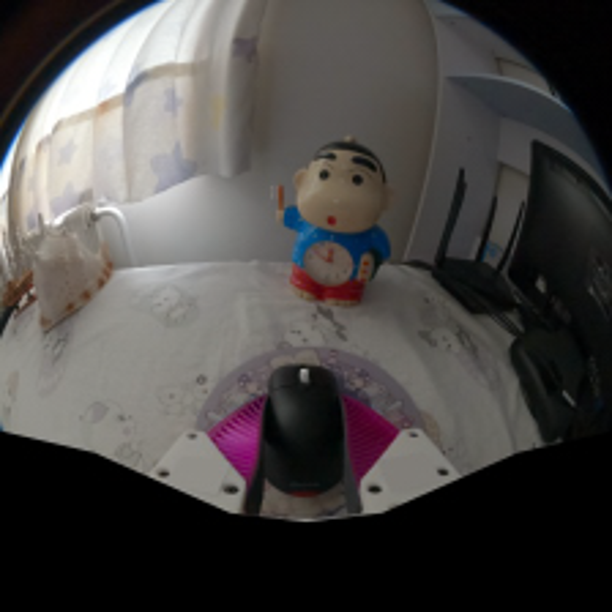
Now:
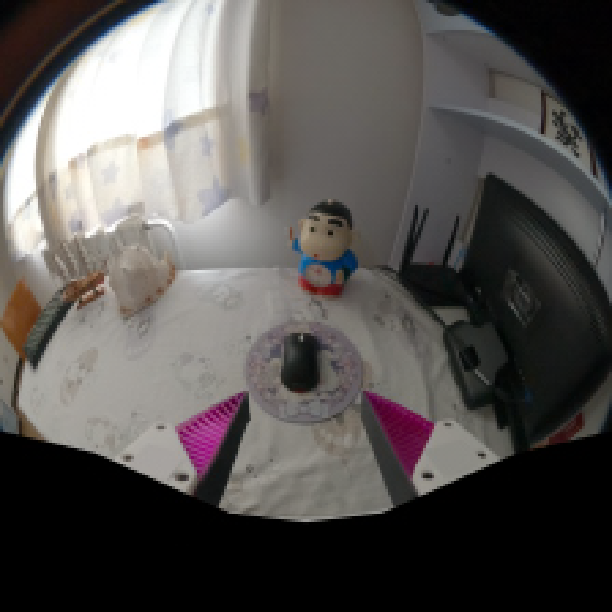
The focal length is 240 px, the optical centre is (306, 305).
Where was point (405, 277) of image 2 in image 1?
[446, 273]
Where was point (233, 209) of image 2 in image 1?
[199, 188]
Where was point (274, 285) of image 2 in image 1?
[251, 286]
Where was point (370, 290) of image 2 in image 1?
[402, 293]
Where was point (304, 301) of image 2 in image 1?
[304, 311]
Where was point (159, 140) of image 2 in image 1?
[119, 103]
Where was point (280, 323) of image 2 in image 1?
[261, 352]
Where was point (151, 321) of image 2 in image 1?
[68, 339]
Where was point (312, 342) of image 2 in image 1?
[329, 387]
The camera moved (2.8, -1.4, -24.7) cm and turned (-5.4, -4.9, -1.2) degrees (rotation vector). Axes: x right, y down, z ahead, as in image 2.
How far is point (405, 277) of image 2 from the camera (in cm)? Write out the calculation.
Same point in image 1: (446, 273)
Lens distortion: too large to triangulate
Estimated depth ≈ 61.7 cm
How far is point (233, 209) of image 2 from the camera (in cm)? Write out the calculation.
Same point in image 1: (199, 188)
Lens distortion: too large to triangulate
Estimated depth ≈ 73.7 cm
